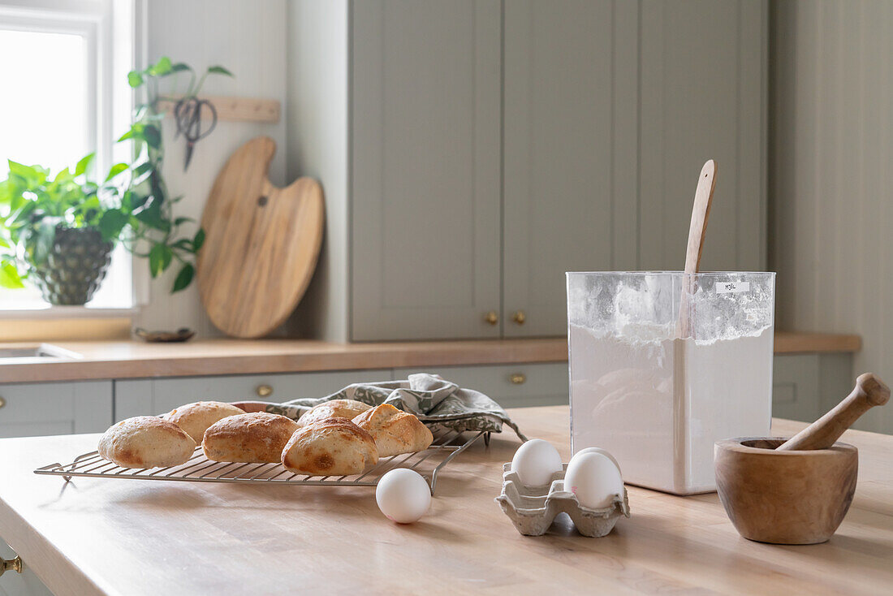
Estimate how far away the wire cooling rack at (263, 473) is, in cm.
81.4
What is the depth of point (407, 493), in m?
0.659
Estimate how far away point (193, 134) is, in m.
2.723
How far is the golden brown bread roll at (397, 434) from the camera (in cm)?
83.1
